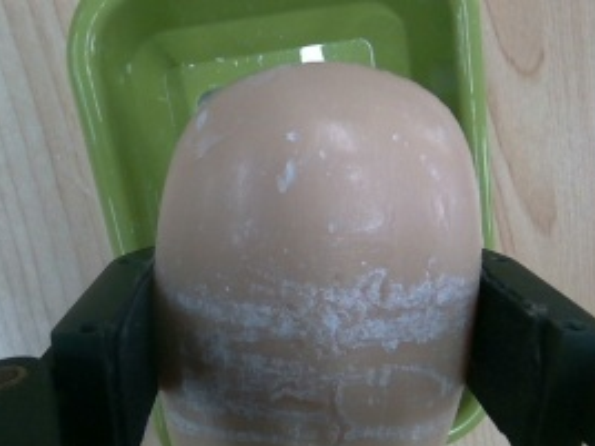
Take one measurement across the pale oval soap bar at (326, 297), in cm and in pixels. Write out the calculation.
True span ≈ 5.0 cm
Opposite edges: (156, 297), (476, 297)
Span in pixels = 476 − 156 = 320 px
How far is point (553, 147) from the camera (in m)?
0.16
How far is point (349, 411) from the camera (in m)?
0.07
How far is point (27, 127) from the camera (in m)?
0.14
